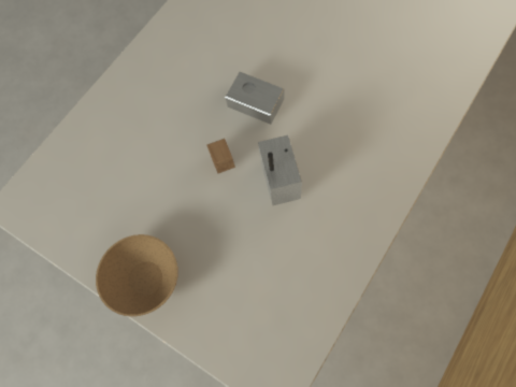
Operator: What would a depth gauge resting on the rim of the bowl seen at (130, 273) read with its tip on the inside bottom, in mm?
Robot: 39
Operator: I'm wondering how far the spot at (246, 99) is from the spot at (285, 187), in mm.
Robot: 171
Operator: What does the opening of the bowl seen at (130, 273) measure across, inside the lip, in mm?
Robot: 103
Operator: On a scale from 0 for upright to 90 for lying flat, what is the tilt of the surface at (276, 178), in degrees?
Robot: 90
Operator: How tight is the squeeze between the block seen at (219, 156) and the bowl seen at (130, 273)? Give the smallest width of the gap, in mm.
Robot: 129
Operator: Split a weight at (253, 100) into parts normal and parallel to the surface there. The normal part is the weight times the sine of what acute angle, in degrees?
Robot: 89
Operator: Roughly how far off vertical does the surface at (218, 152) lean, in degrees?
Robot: 90
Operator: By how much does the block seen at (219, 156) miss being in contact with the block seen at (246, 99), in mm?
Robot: 65
